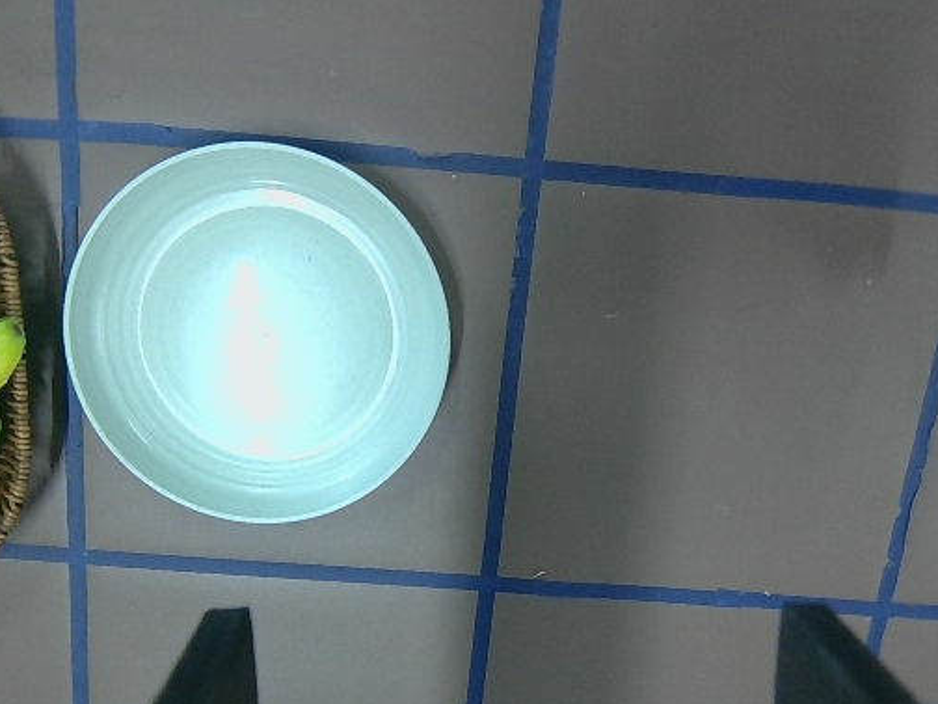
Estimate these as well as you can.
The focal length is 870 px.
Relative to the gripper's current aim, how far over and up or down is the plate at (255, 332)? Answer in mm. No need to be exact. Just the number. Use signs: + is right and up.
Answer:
-123, +17
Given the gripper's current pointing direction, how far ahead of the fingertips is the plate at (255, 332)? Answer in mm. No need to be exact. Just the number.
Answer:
313
